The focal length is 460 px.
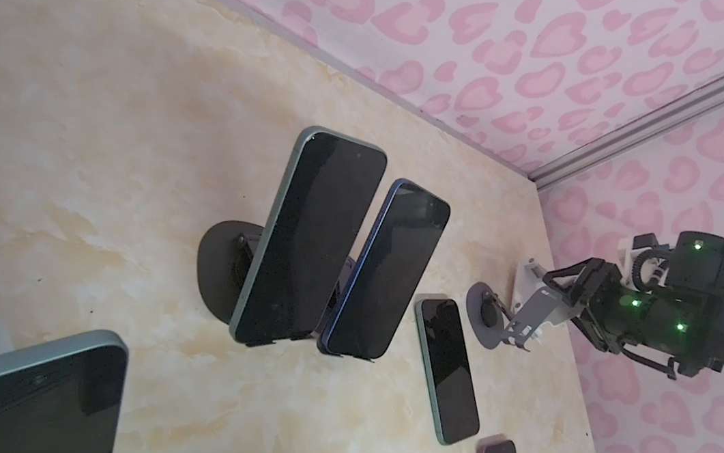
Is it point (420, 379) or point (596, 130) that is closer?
point (420, 379)

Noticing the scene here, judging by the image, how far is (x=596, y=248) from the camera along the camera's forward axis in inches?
31.79

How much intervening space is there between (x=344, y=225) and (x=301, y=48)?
27.1cm

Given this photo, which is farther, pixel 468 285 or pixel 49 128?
pixel 468 285

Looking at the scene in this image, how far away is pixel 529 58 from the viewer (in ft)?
2.000

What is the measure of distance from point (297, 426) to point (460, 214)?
367mm

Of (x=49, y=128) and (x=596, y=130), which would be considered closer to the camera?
(x=49, y=128)

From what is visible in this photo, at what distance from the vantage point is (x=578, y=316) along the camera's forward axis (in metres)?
0.563

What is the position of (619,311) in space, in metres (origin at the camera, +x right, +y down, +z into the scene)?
(0.302, 0.094, 0.496)

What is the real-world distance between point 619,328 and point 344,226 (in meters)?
0.375

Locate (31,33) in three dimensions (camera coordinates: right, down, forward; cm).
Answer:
(-20.7, -11.3, 33.7)

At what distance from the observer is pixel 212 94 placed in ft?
1.363

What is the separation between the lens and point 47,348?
0.531 ft

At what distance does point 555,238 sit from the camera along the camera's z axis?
2.847 ft

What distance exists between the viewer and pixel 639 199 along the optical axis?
2.511 ft

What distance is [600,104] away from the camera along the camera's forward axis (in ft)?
2.340

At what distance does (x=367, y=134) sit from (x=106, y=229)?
0.299m

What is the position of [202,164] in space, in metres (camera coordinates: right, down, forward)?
(-0.122, -0.043, 0.385)

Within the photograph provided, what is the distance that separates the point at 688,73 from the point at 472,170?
362mm

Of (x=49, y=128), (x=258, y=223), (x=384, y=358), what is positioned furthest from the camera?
(x=384, y=358)

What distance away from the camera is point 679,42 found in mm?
604

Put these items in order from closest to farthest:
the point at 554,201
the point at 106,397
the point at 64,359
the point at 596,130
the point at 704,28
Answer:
1. the point at 64,359
2. the point at 106,397
3. the point at 704,28
4. the point at 596,130
5. the point at 554,201

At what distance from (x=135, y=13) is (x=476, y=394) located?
0.477m
